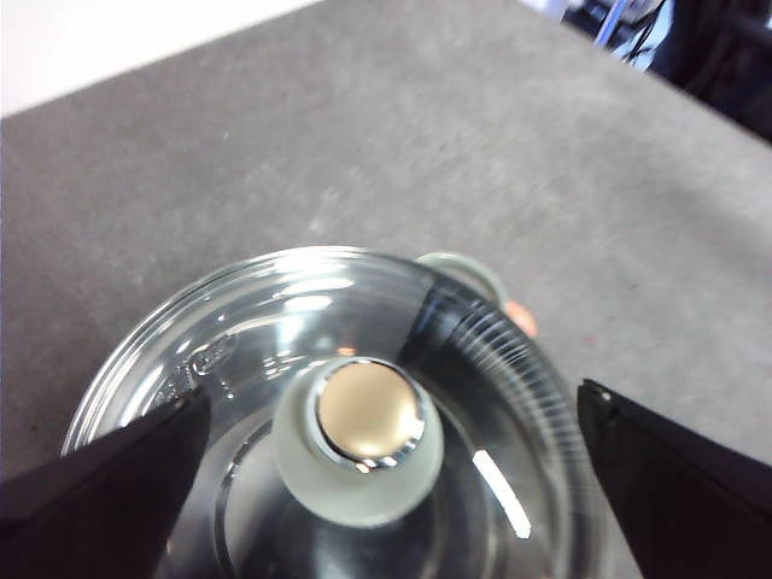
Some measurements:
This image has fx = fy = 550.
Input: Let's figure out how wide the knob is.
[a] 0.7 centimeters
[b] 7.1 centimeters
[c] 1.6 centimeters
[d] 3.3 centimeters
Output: b
